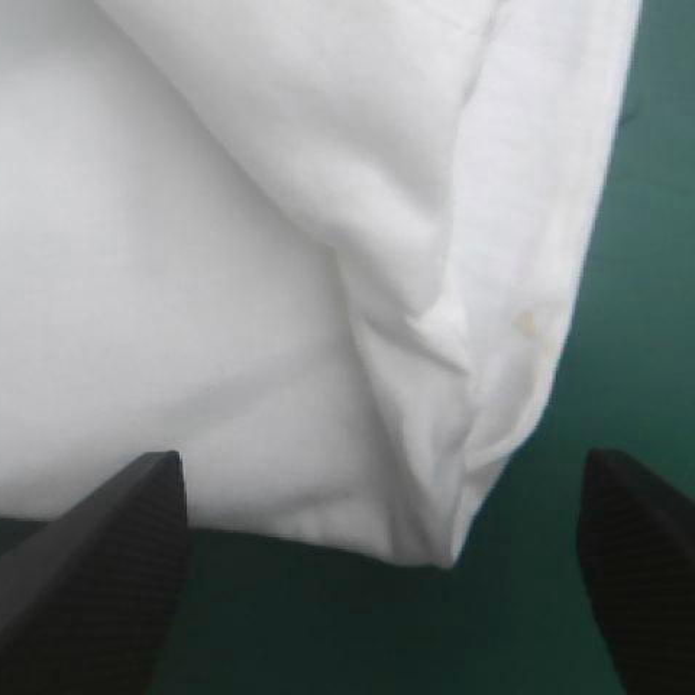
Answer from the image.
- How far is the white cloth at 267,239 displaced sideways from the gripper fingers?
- For the white cloth at 267,239: 2.0 centimetres to the left.
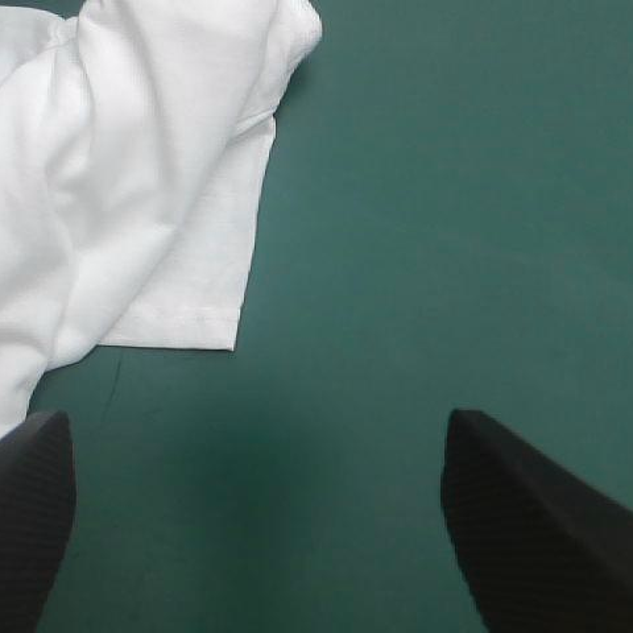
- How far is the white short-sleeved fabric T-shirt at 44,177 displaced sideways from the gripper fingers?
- For the white short-sleeved fabric T-shirt at 44,177: 8.7 centimetres to the left.
